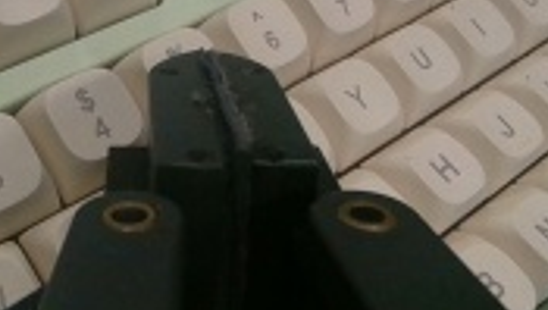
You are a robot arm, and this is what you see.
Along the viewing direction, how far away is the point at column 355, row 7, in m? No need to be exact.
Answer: about 0.14 m
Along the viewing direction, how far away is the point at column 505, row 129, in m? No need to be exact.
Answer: about 0.14 m
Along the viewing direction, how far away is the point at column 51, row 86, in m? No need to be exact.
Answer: about 0.10 m
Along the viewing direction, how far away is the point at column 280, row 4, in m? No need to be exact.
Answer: about 0.13 m
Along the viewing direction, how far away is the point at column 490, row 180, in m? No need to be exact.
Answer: about 0.14 m
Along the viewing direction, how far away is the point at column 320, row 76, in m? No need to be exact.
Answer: about 0.13 m
